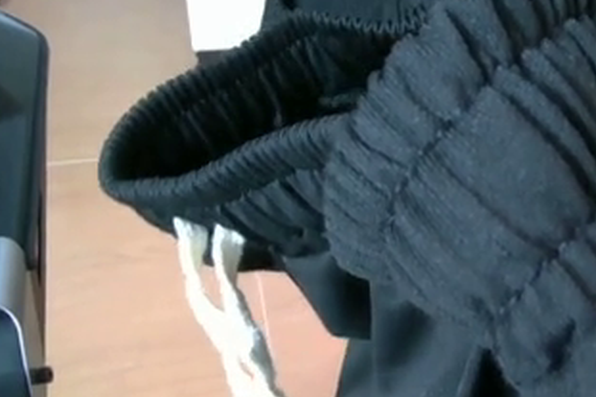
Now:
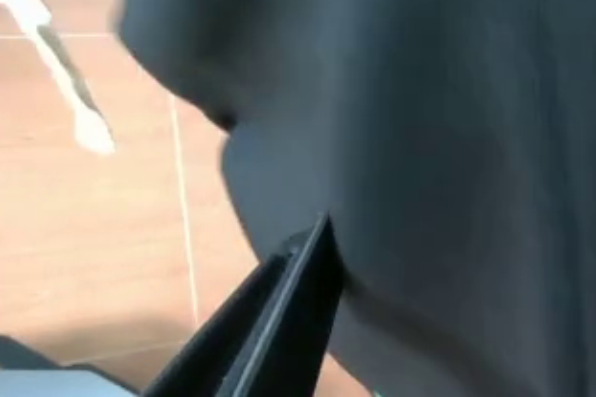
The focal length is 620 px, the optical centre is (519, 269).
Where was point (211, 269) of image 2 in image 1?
[293, 374]
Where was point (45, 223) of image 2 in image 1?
[141, 337]
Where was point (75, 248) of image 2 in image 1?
[170, 360]
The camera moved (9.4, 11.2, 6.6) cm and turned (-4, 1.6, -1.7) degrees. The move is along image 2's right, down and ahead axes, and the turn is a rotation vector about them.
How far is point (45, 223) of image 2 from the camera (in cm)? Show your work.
Match in image 1: (141, 337)
Lens distortion: too large to triangulate
Estimated depth ~ 111.6 cm
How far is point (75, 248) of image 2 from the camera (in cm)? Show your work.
Match in image 1: (170, 360)
Lens distortion: too large to triangulate
Estimated depth ~ 111.1 cm
